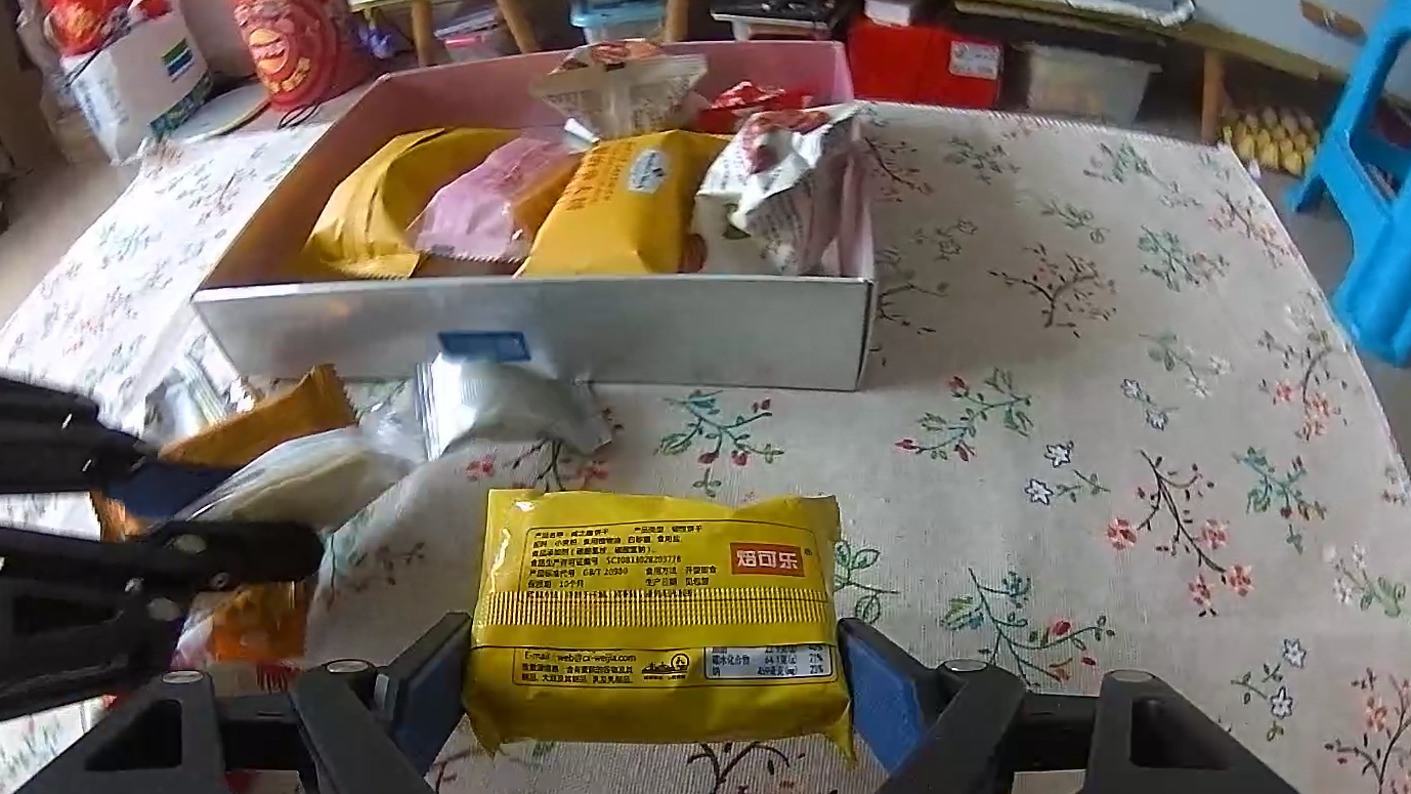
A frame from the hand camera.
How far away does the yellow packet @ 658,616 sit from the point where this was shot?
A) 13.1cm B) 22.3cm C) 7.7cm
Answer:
A)
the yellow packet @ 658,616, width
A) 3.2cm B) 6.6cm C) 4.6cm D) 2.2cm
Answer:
C)
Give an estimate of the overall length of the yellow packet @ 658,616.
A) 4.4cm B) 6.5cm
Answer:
B)
